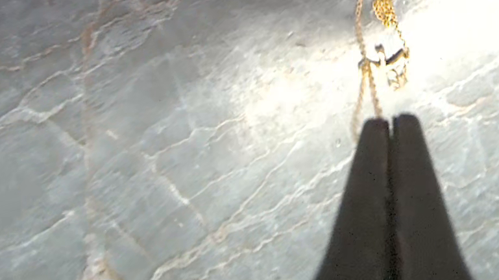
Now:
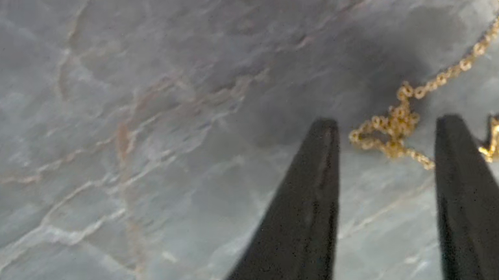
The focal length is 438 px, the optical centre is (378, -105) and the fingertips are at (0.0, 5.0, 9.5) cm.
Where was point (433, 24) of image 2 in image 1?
out of view
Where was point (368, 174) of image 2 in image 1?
[260, 69]
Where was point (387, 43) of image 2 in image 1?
out of view
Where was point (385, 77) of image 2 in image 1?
out of view
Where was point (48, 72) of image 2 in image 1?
out of view
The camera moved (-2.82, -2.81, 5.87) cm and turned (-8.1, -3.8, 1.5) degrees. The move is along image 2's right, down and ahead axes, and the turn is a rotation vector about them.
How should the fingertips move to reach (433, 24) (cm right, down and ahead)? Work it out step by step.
Match in image 1: out of view, so can't triangulate
Depth by eye ≈ 10.2 cm
Right of the camera ≈ 1.3 cm
Down from the camera ≈ 2.8 cm
From the fingertips = (right, down, depth) − fingertips = (1.3, 2.8, 10.2) − (0.0, 5.0, 9.5) = (1.3, -2.2, 0.7) cm
If I closed now, would that point be between the fingertips? no
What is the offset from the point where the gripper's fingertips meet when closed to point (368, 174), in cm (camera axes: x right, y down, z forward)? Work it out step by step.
Match in image 1: (260, 69)
Lens distortion: small
With the camera's turn undone = (260, 69) rotated by (8.1, 3.8, -1.5) degrees = (299, 1)
Parallax in y = 1 − 174 = -173 px
Pixels from centre = 1 − (-105) = 106 px
Depth = (focal length × move down − pixels from centre × move ahead) ÷ parallax = (438 × (-2.81) − 106 × 5.87) ÷ (-173) = (-1230.78 − 622.22) ÷ (-173) = -1853 ÷ (-173) = 10.7 cm
Right of the camera ≈ -0.3 cm
Down from the camera ≈ 6.4 cm
From the fingertips = (right, down, depth) − fingertips = (-0.3, 6.4, 10.7) − (0.0, 5.0, 9.5) = (-0.3, 1.4, 1.2) cm
If I closed now, would that point be between the fingertips? maybe
